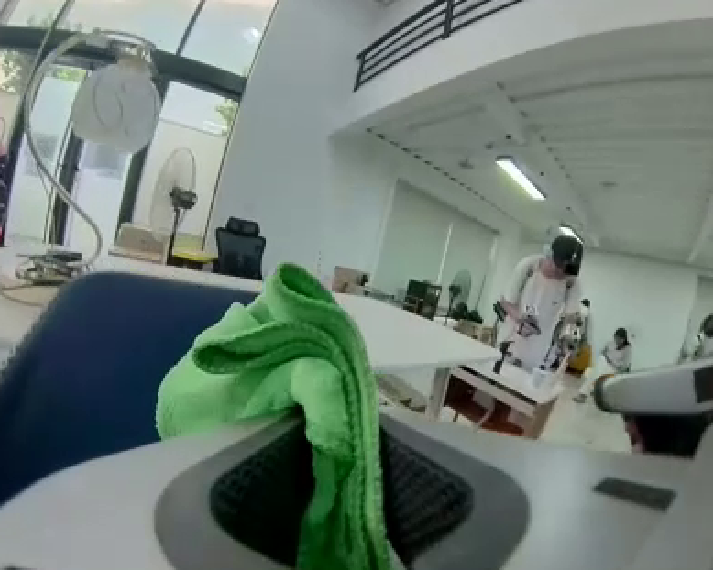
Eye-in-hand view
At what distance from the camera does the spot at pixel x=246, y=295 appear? approx. 0.27 m
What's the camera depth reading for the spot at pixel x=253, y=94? approx. 2.70 m
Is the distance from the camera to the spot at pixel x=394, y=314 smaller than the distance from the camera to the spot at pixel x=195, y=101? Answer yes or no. yes
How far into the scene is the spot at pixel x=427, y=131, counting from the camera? approx. 3.08 m
